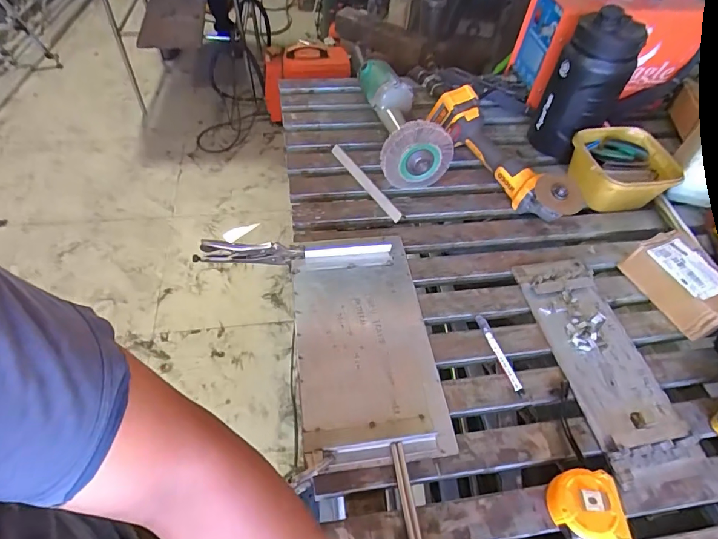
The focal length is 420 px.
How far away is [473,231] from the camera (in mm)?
779

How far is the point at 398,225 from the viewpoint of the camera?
2.599 feet

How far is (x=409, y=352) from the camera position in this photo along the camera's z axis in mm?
631

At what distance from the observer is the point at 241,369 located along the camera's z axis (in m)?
1.509

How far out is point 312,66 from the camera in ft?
6.657

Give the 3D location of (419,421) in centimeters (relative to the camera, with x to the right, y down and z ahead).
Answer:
(8.2, 20.6, 57.7)

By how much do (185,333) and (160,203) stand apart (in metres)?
0.779

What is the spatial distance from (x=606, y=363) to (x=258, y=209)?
1.623 meters

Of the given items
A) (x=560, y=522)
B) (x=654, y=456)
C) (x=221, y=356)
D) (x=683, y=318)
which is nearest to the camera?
(x=560, y=522)

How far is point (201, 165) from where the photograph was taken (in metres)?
2.144

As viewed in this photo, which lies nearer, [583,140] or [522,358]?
[522,358]

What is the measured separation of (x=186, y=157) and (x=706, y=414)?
2277mm

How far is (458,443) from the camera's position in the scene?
564mm

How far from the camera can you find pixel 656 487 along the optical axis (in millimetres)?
545

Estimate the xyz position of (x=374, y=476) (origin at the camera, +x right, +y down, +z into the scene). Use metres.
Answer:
(0.019, 0.262, 0.536)

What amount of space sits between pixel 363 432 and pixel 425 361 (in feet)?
0.454

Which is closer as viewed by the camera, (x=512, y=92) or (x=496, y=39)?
(x=512, y=92)

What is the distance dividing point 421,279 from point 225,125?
1.962 m

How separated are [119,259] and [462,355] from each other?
5.327 feet

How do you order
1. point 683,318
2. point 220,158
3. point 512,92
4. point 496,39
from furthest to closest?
point 220,158
point 496,39
point 512,92
point 683,318

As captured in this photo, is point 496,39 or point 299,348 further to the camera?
point 496,39

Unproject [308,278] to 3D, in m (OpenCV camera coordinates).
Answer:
(-0.085, 0.016, 0.714)

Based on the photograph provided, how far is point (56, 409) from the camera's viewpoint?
22.2cm
